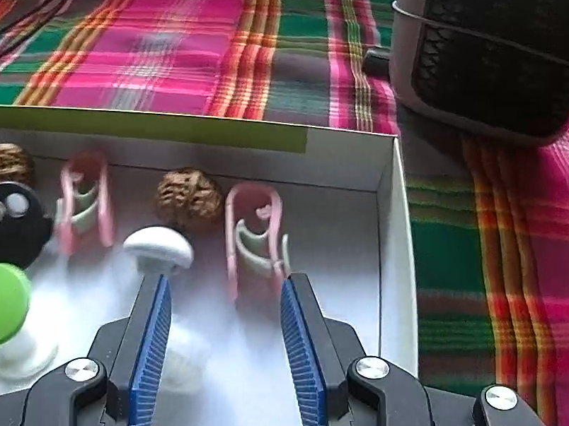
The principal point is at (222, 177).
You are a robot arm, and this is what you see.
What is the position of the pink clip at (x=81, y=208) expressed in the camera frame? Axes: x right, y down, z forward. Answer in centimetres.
[-6.0, 1.4, 17.9]
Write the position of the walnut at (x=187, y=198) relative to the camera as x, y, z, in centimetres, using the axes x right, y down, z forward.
[-1.3, 0.8, 16.5]
